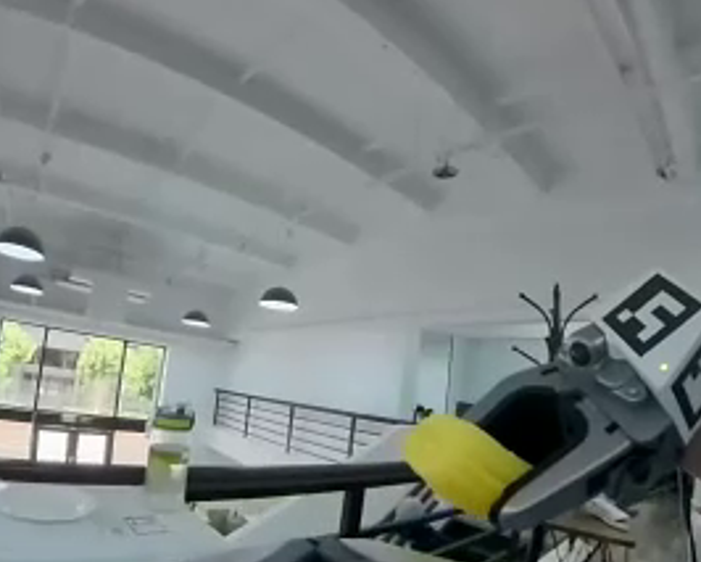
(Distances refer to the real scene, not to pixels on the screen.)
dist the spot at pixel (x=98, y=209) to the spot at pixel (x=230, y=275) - 2.5m
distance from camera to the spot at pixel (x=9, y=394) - 5.3m
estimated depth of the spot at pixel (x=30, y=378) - 5.5m
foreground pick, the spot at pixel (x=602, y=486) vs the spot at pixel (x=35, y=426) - the spot at pixel (x=602, y=486)
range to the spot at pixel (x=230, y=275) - 6.7m
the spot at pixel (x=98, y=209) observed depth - 4.7m
